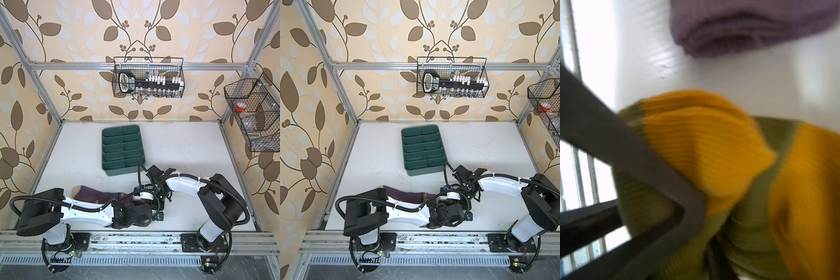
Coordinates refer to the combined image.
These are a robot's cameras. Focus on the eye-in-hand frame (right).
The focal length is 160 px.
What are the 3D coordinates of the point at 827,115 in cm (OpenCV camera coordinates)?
(6.1, -1.1, 8.7)

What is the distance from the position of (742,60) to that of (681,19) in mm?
39

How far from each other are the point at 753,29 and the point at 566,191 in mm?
193

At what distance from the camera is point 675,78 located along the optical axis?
0.101 m

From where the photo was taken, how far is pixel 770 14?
71 mm

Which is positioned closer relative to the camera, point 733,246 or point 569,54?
point 733,246

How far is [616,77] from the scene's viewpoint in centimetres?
11.2

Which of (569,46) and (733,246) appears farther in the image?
(569,46)

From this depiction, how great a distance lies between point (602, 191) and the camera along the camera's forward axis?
129 millimetres

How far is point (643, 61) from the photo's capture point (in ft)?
0.345

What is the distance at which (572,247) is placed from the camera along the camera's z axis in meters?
0.056

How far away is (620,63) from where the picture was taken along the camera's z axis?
4.33 inches

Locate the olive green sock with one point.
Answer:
(702,140)

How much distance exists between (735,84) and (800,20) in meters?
0.036

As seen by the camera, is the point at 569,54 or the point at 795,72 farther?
the point at 569,54

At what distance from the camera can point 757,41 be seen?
0.082 m

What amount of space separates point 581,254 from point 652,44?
0.194 metres

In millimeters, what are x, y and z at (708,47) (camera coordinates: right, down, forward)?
(4, -45, 81)
